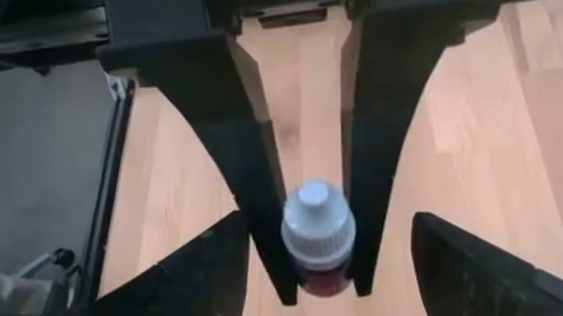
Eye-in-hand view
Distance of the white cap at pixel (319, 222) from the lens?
Roughly 9.8 cm from the viewpoint.
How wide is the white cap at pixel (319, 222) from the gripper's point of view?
Around 1.7 cm, I'd say.
